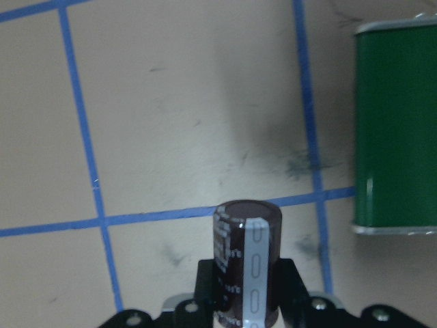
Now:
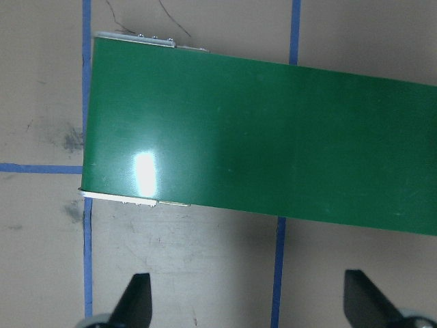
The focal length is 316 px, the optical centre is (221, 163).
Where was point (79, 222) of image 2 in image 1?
[315, 258]
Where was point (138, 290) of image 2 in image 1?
on the gripper
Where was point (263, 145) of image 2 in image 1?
out of view
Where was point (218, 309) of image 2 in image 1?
out of view
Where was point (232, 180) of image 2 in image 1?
out of view
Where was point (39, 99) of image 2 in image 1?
[252, 125]
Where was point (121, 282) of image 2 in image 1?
hidden
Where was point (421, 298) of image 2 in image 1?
out of view
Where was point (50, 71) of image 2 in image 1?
[262, 90]
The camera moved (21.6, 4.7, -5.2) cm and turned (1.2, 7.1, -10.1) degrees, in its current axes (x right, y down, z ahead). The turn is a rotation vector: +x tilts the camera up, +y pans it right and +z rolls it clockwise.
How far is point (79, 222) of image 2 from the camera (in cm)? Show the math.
Same point in image 1: (315, 258)
Lens distortion: small
Corrected for the turn = (315, 258) rotated by (-1.2, -7.1, 10.1) degrees = (256, 274)
Parallax in x = 256 - 79 = 177 px
Pixels from centre = 256 - 221 = 35 px
Depth = (focal length * move right - pixels from centre * move ahead) / parallax = (316 * 21.6 - 35 * (-5.2)) / 177 = (6825.6 - (-182)) / 177 = 7007.6 / 177 = 39.6 cm
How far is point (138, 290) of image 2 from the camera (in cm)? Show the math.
Same point in image 1: it moves with the camera, so can't triangulate
Depth by eye ~ 12.8 cm
